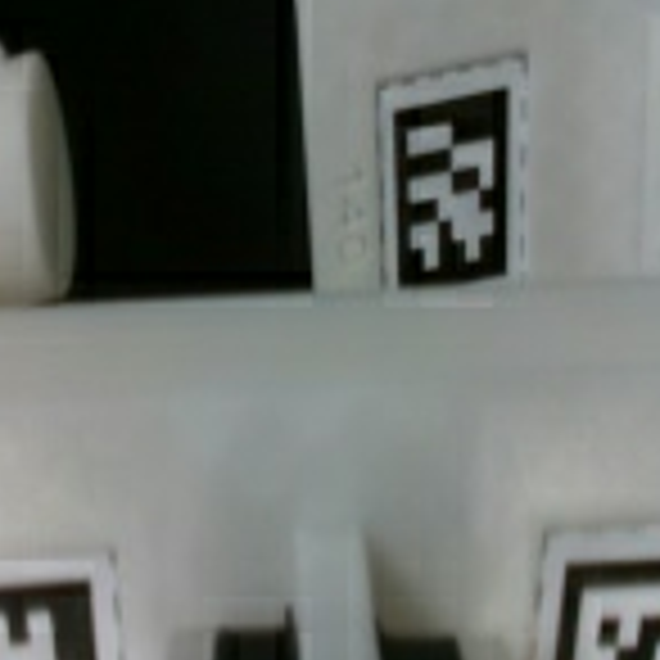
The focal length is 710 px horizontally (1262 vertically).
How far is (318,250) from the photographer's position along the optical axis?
127 millimetres

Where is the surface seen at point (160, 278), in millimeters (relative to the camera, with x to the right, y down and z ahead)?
(-33, -6, 137)

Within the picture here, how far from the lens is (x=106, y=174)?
0.429 ft

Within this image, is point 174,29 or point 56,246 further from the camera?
point 174,29

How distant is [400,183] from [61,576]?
0.074 metres

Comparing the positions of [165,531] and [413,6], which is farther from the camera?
[413,6]

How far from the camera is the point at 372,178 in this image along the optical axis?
4.89 inches

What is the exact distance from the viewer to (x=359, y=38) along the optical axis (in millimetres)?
120

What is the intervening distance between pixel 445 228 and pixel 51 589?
80 millimetres

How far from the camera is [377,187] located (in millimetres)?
125

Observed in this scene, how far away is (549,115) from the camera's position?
0.410 feet

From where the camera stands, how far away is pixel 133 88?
0.128 meters

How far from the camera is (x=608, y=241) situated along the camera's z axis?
131 mm

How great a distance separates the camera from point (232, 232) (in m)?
0.136

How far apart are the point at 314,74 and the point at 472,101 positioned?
0.089ft

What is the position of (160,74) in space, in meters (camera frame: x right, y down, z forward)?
(-0.031, -0.026, 0.128)

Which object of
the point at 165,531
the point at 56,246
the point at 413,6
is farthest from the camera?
the point at 413,6

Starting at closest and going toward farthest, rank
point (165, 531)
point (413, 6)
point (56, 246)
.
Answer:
point (165, 531) < point (56, 246) < point (413, 6)

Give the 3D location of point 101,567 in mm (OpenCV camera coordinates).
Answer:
(-22, 13, 68)

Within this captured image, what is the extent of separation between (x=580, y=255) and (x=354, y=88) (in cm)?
4.5

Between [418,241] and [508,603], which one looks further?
[418,241]

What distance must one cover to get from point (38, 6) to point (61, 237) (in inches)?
1.43
